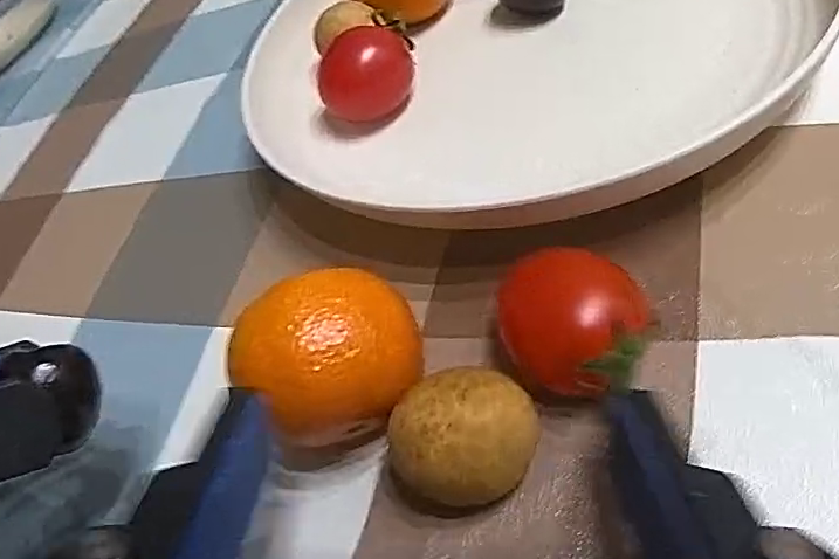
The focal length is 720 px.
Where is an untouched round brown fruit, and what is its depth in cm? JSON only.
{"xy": [463, 435], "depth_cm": 12.4}
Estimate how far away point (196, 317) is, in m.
0.206
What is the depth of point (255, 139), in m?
0.198
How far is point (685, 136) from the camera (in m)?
0.177
